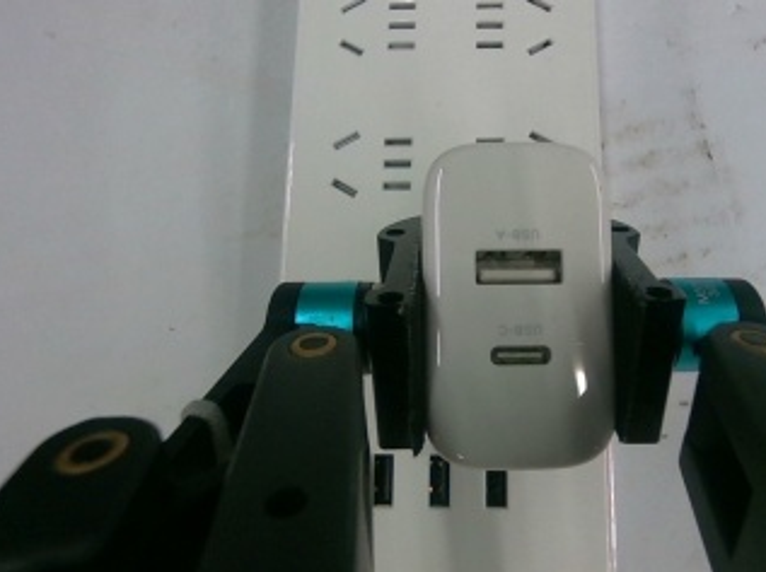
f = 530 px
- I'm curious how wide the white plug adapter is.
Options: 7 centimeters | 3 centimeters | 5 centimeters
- 3 centimeters
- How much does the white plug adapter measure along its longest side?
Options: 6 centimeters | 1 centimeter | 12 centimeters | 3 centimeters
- 6 centimeters
